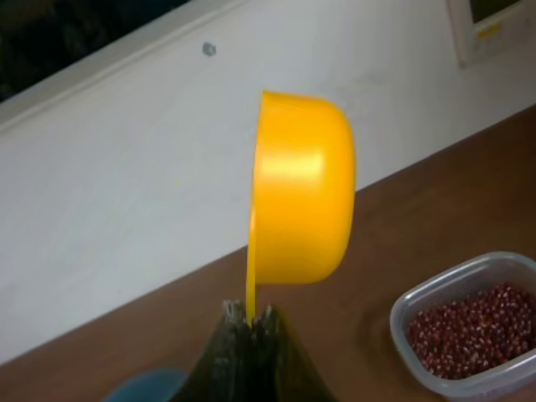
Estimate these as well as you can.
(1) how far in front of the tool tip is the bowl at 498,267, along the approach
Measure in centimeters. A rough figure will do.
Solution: 29 cm
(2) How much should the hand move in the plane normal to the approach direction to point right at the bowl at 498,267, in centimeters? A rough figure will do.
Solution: 25 cm to the right, 21 cm down
